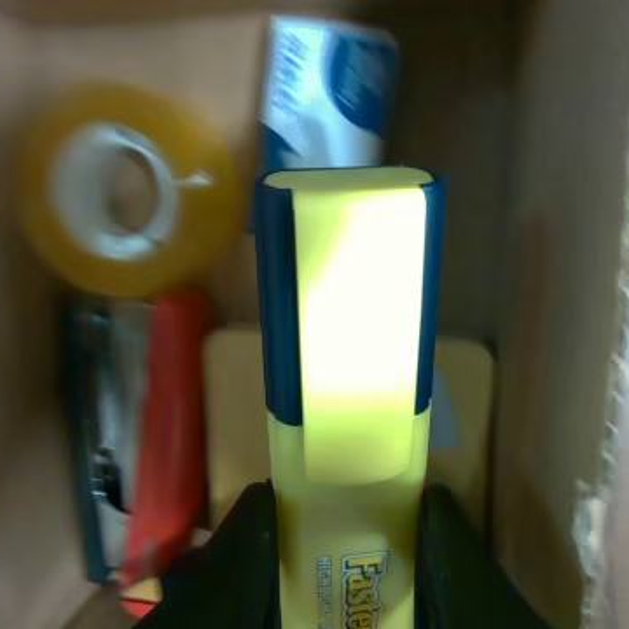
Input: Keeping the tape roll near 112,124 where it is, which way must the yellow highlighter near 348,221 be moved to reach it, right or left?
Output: left
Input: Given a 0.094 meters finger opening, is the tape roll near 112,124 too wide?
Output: no
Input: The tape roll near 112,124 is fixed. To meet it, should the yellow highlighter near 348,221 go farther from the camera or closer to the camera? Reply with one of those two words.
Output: farther
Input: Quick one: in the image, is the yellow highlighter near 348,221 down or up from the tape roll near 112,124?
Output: down
